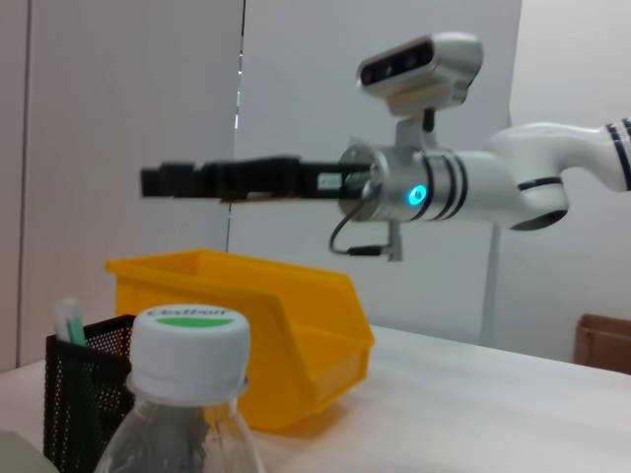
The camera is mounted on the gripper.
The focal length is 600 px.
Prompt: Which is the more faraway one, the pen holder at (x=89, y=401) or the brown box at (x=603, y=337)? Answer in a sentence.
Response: The brown box lies farther out.

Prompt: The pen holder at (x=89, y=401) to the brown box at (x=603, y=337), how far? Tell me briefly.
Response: ~211 cm

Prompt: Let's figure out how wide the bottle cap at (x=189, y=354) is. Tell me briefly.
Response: Probably around 3 cm.

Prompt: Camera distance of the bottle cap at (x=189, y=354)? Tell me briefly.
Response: Around 15 cm.

